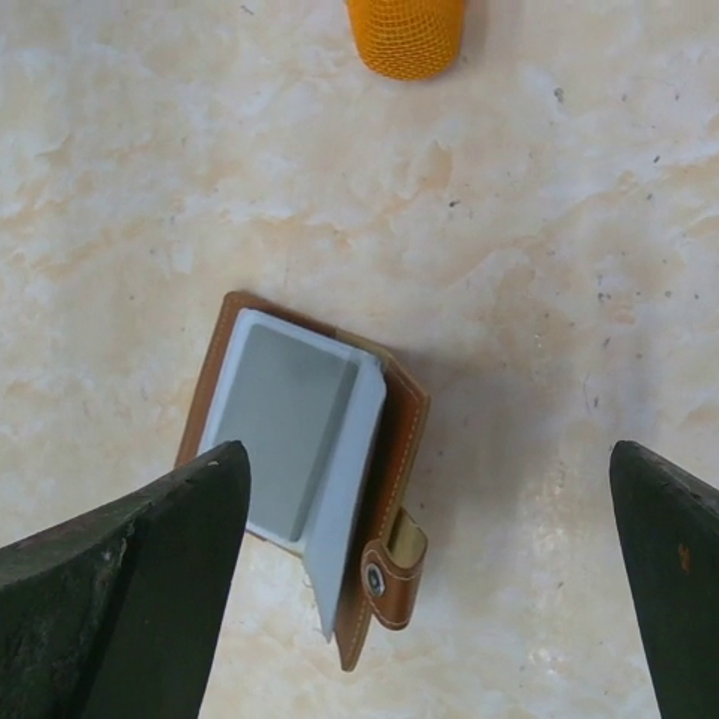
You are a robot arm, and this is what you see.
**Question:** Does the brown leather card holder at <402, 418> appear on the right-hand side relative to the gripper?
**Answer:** nope

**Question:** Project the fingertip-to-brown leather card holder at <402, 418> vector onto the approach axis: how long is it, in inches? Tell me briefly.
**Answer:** Approximately 1.9 inches.

